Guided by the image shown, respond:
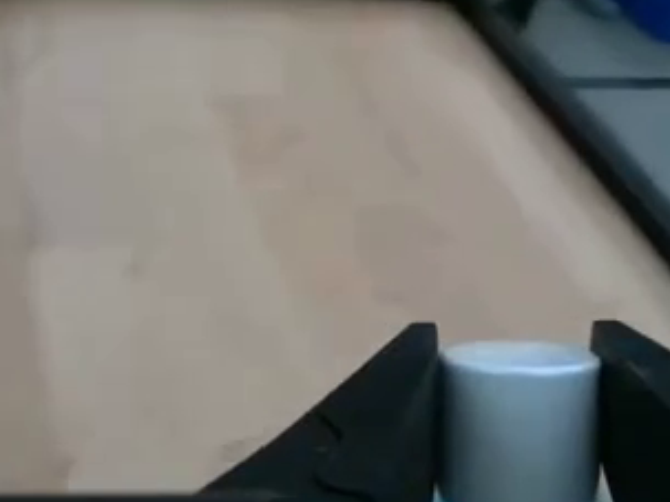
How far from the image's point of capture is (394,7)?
504 millimetres

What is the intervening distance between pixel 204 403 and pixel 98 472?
4.0cm

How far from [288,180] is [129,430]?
0.146 metres

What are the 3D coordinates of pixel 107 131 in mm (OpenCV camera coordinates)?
(-104, -56, 349)

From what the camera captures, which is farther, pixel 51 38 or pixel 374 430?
pixel 51 38

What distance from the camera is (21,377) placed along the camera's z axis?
256 mm

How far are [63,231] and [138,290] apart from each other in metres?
0.042

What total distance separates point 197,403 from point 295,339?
46mm

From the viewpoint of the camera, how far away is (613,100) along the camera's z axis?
2.210 metres

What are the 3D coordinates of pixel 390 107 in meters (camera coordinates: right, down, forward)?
(0.034, -0.084, 0.416)

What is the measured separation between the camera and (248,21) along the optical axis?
44.7cm

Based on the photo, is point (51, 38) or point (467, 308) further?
point (51, 38)

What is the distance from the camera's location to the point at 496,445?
8.9cm

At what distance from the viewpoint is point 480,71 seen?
469mm

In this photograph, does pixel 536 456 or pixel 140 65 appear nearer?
pixel 536 456

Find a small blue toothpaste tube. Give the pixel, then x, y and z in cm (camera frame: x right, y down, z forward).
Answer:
(511, 487), at (2.3, 3.0, 8.9)

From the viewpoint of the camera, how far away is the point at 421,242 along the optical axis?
342mm

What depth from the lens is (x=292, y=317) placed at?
0.296 meters
